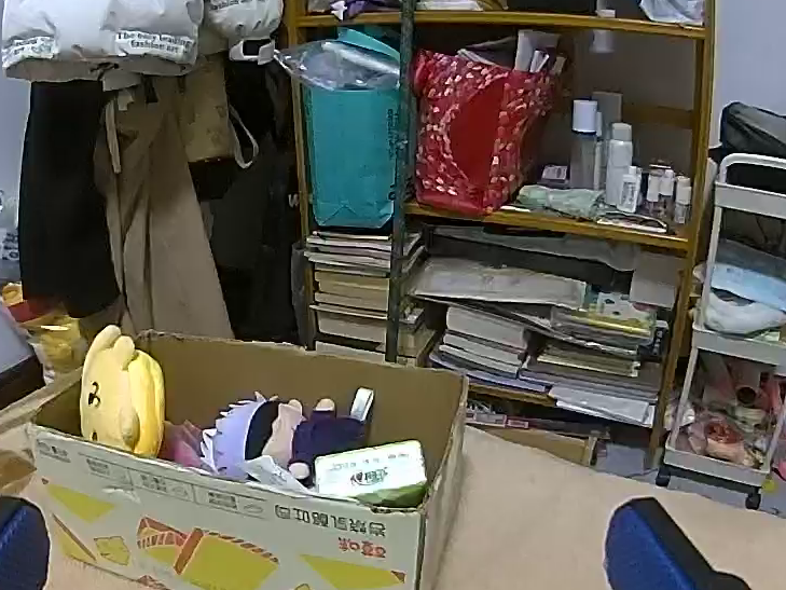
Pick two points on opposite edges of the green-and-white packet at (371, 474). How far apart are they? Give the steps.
True span ~ 5.5 cm
Opposite edges: (314, 474), (426, 474)
Span in pixels = 426 - 314 = 112 px
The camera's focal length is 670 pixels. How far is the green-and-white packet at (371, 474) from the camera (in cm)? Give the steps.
Depth = focal length * true span / span in pixels = 670 * 5.5 / 112 = 32.9 cm
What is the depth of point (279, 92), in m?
1.286
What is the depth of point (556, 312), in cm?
108.5
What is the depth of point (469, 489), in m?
0.476
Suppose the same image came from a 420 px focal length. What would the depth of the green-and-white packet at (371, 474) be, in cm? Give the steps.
Depth = focal length * true span / span in pixels = 420 * 5.5 / 112 = 20.6 cm
